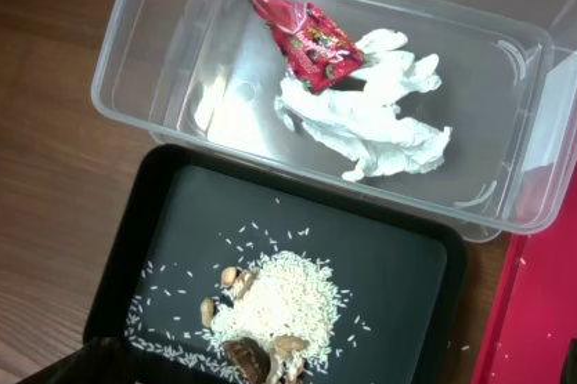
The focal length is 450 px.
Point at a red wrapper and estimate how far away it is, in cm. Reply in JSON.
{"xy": [324, 57], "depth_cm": 36.2}
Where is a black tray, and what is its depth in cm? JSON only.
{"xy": [201, 196], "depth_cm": 39.2}
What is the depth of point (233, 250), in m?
0.39
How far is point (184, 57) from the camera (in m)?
0.40
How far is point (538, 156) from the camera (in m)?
0.31
